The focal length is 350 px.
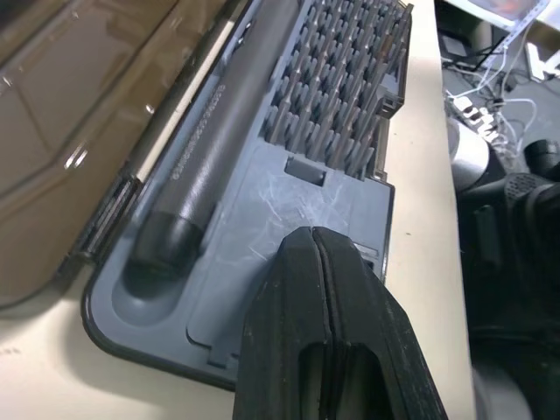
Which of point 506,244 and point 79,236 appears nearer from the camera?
point 79,236

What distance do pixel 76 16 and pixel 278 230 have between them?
11.8 centimetres

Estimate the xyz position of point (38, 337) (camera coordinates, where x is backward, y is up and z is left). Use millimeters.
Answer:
(-87, -33, 62)

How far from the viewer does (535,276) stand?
0.711 feet

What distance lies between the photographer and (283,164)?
11.7 cm

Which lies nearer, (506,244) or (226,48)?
(226,48)

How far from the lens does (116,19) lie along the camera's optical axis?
0.14 meters

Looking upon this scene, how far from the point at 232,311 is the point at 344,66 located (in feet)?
0.37

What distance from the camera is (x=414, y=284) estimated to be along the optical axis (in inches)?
4.97

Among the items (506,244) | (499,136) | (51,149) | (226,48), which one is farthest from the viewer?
(499,136)

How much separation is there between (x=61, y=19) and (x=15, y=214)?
0.275 feet

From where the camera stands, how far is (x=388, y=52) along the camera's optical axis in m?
0.16

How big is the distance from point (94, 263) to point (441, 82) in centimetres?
18.9

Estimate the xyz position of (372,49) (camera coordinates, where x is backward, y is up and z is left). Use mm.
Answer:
(-160, 75, -43)

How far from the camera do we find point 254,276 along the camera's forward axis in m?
0.10

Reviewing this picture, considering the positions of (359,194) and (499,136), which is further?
(499,136)

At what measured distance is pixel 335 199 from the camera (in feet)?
0.38

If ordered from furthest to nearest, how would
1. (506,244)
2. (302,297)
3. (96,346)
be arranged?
(506,244) → (96,346) → (302,297)

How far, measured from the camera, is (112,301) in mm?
84

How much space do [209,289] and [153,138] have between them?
0.198 ft

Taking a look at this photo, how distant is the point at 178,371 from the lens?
0.08m

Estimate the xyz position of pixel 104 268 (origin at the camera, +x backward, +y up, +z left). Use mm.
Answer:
(-87, -15, 45)

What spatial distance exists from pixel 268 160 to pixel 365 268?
54 millimetres
